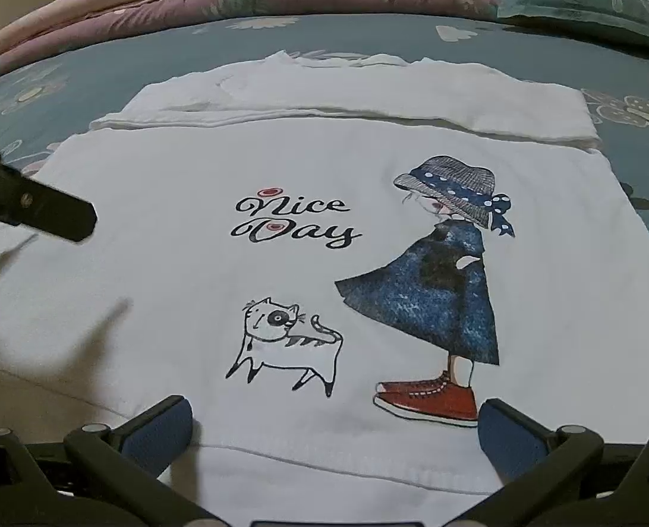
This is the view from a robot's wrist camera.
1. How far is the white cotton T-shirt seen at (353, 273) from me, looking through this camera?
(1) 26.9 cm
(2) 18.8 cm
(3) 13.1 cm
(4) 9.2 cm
2
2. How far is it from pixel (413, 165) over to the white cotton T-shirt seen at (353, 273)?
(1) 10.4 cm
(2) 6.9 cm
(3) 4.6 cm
1
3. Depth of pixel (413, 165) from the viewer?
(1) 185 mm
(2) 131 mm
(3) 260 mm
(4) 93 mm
3
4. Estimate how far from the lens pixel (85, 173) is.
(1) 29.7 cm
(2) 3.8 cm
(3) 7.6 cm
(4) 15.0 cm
1
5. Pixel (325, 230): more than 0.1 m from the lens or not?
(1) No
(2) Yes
2
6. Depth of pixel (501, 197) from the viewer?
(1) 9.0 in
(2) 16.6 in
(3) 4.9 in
1
